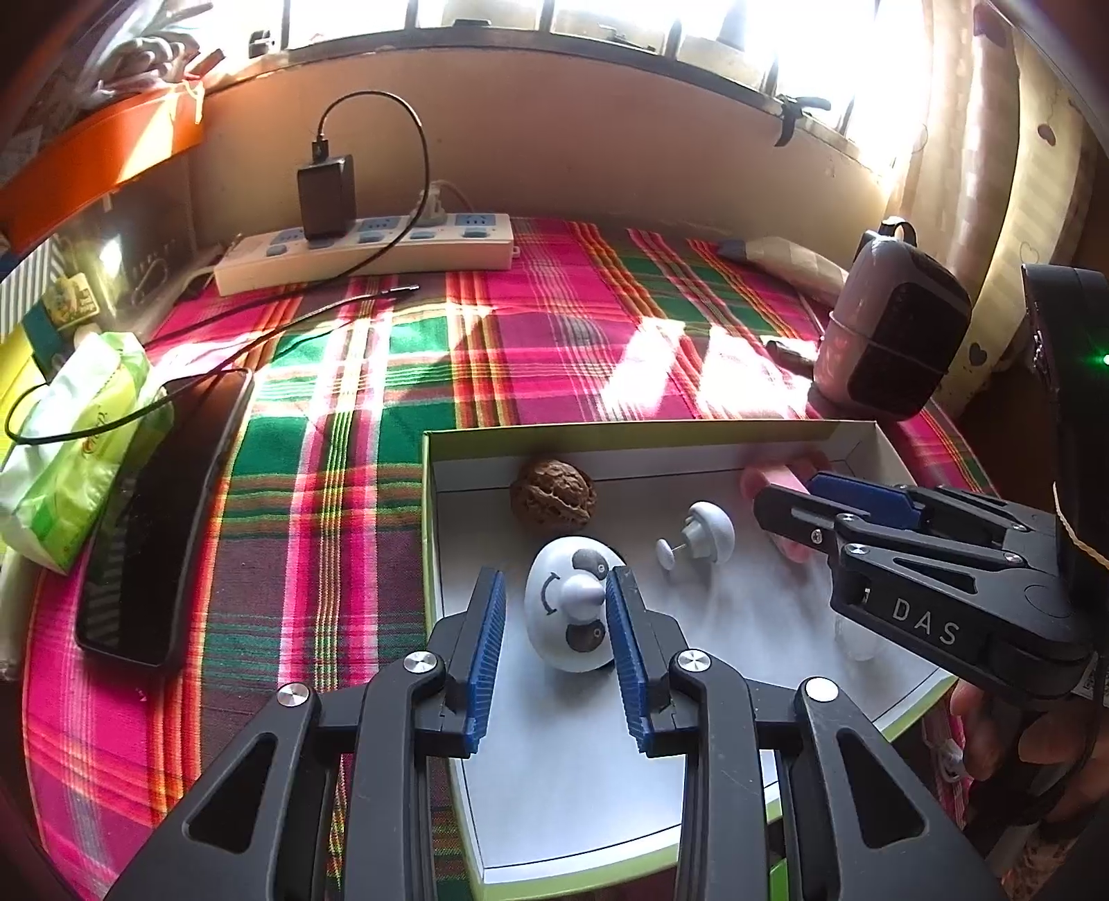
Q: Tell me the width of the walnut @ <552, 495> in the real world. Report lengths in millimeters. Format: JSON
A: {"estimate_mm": 30}
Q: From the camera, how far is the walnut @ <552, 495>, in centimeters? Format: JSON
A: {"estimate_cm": 14.6}
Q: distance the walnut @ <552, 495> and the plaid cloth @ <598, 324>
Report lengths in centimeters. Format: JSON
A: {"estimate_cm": 16.2}
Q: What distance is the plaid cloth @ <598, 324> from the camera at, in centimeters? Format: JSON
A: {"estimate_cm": 26.6}
